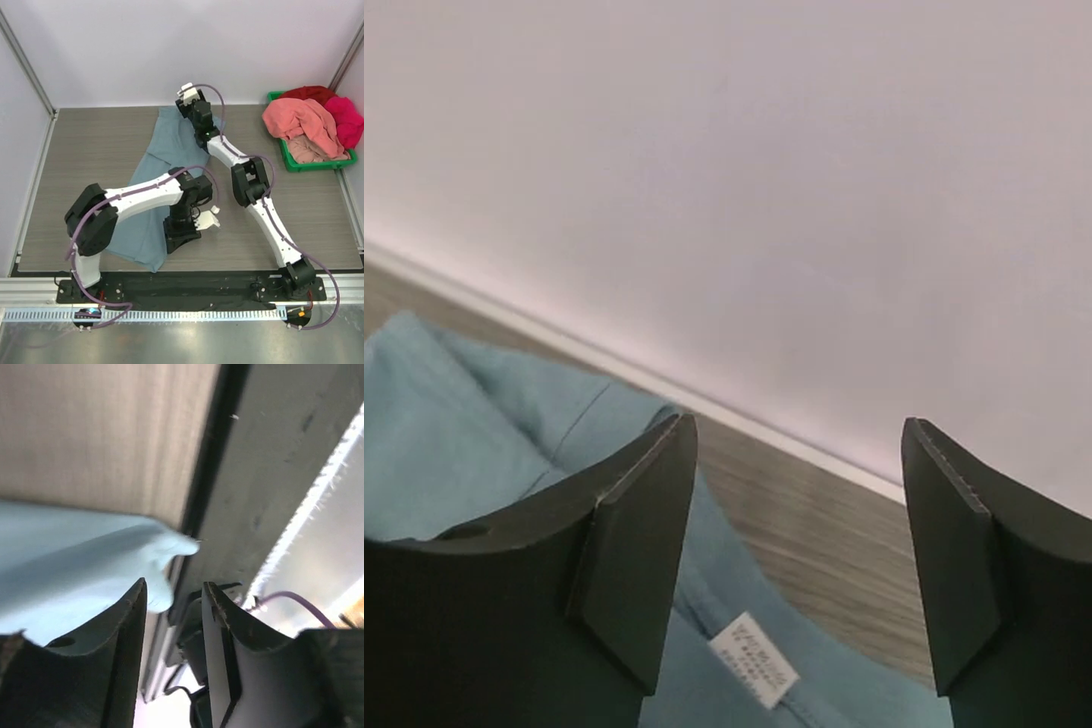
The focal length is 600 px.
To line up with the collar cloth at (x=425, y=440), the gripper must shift left.
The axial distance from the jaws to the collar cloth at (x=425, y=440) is 0.5 cm.
